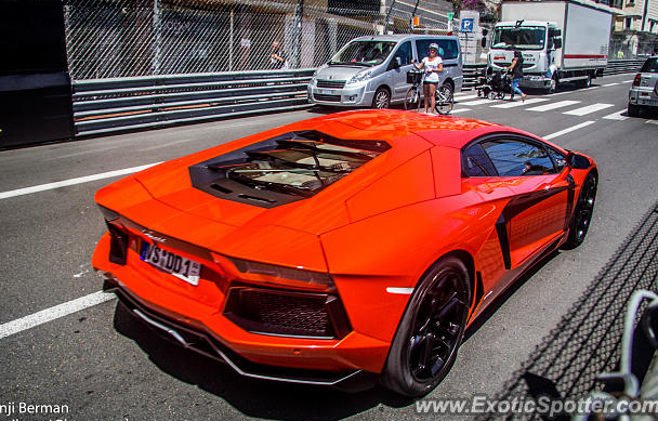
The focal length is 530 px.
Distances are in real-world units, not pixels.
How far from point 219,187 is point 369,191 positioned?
0.90m

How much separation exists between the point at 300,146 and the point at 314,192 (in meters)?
0.94

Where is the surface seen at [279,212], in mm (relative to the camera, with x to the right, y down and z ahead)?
(-240, 11, 2584)

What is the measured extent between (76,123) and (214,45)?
16.5 ft

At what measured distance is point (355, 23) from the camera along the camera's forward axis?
1829cm

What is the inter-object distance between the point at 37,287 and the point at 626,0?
6924 centimetres

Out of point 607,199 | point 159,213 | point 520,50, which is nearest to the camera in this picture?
point 159,213

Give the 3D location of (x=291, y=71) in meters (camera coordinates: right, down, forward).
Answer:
(-0.96, -3.55, 13.60)

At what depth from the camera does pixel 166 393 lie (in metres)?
2.64

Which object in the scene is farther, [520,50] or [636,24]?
[636,24]

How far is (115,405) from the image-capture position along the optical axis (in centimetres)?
254

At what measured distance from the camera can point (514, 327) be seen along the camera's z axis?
3480 millimetres

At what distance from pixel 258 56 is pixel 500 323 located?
512 inches

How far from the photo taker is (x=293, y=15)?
13680 millimetres

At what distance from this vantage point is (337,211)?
2543 mm

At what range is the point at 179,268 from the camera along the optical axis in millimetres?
2489

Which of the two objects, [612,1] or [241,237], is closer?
[241,237]

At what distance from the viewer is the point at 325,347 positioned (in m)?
2.21

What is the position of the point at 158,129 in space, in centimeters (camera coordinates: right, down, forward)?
(-335, -159, 1042)

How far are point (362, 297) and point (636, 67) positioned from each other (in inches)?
1866

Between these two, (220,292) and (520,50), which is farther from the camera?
(520,50)

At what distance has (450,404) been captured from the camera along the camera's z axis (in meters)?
2.70

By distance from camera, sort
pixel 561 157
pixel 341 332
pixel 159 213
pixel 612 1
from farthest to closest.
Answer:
pixel 612 1 > pixel 561 157 > pixel 159 213 > pixel 341 332
